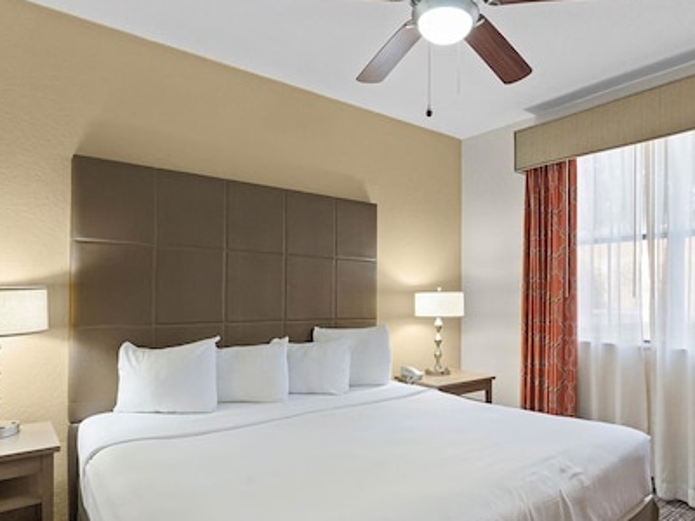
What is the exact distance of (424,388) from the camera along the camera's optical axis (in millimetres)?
3307

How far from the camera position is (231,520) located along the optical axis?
4.61 ft

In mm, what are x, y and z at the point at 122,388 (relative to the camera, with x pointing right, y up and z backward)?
(-1152, -674, -2722)

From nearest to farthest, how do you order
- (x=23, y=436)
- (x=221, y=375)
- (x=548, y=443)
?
(x=548, y=443) → (x=23, y=436) → (x=221, y=375)

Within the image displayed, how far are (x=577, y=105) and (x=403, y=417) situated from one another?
2.74m

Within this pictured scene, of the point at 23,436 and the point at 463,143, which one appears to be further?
the point at 463,143

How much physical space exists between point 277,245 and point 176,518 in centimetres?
218

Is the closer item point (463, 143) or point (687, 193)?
point (687, 193)

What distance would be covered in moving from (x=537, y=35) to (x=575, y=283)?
179cm

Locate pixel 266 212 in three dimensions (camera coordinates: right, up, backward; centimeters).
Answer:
(-52, 31, -343)

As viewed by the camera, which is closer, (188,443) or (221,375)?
(188,443)

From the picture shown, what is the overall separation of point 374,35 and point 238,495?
2483 mm

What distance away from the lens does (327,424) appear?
7.88ft

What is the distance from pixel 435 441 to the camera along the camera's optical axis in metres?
2.08

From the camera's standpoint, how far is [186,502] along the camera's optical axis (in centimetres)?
154

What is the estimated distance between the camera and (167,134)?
10.6 ft

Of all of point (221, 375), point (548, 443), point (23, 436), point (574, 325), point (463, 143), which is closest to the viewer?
point (548, 443)

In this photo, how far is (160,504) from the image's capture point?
1.55 meters

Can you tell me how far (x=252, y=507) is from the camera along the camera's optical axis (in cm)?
147

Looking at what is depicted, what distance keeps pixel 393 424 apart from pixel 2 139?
2.43 m

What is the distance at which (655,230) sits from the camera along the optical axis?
315cm

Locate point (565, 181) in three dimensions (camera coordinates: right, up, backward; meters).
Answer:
(1.70, 0.61, -3.72)

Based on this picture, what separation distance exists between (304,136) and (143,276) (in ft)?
4.98
